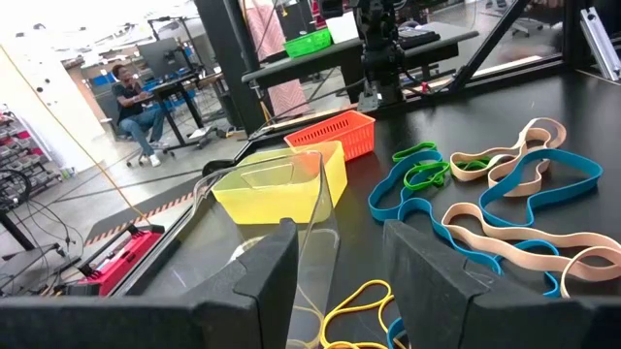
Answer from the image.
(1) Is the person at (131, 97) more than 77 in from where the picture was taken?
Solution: Yes.
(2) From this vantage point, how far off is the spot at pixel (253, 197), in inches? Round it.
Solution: 17 in.
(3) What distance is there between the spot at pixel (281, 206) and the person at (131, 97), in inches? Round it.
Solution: 181 in.
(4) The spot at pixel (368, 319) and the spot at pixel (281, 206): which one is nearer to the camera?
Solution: The spot at pixel (368, 319).
